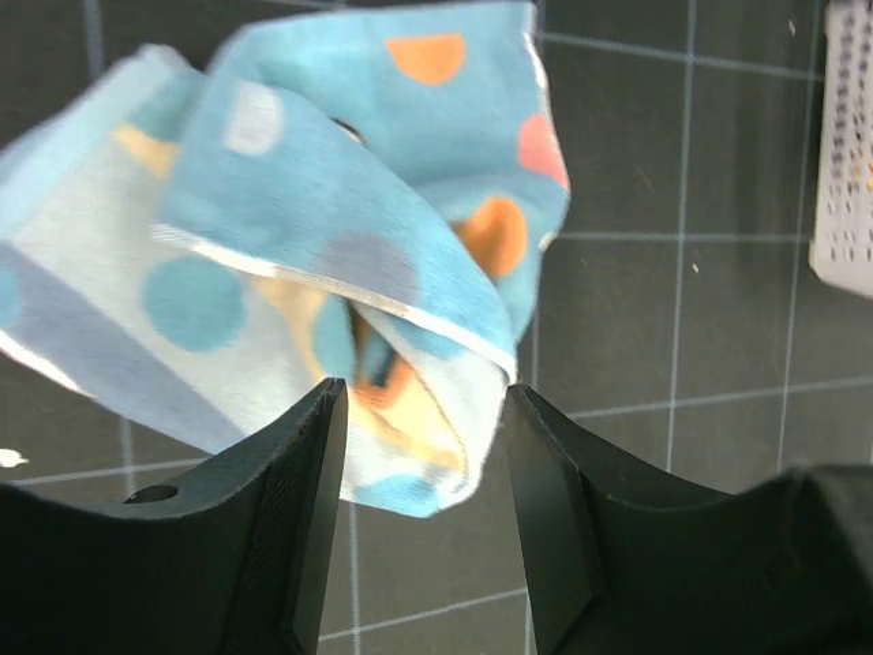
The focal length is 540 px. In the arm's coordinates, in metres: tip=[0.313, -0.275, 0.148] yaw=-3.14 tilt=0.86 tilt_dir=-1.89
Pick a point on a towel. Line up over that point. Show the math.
Towel: pixel (334, 204)
Going straight down, the gripper lands at: (358, 357)
Offset right in the image ≈ -0.011 m
Offset up in the image ≈ 0.064 m
Image right, in the arm's axes = (cos(yaw), sin(yaw)) = (cos(-3.14), sin(-3.14)) = (-1.000, -0.002)
Image up, in the arm's axes = (-sin(yaw), cos(yaw)) = (0.002, -1.000)
Move = offset right * image right + offset up * image up = -0.011 * (-1.000, -0.002) + 0.064 * (0.002, -1.000) = (0.011, -0.064) m
New position = tip + move = (0.313, -0.275) + (0.011, -0.064) = (0.324, -0.339) m
Distance to move = sqrt(0.011^2 + (-0.064)^2) = 0.065 m
Already lined up (within 0.02 m)? 0.065 >= 0.02, so no
